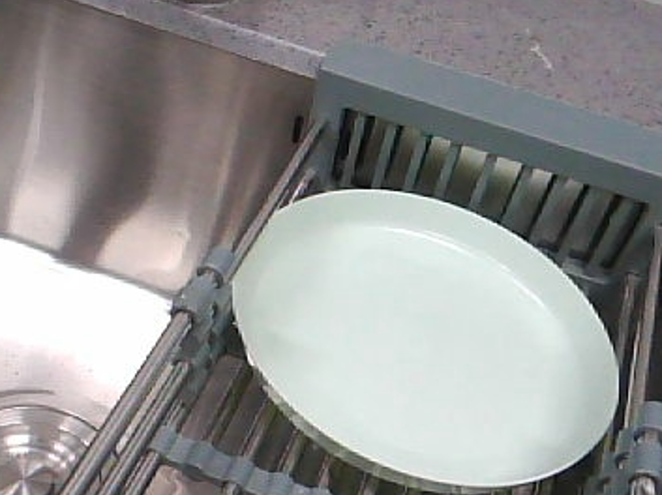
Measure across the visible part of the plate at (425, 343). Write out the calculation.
True size ≈ 16.6 cm
Edge pixels: (252, 247), (597, 439)
Apparent size = sqrt((597 - 252)^2 + (439 - 247)^2) = 395 px
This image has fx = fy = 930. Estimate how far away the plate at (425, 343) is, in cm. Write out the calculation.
Depth = focal length * true size / apparent size = 930 * 16.6 / 395 = 39.1 cm
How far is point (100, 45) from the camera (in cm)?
49.9
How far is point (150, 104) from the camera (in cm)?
51.1
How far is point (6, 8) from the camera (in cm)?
50.5
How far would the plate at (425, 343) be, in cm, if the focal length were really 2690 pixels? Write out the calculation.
Depth = focal length * true size / apparent size = 2690 * 16.6 / 395 = 113.0 cm
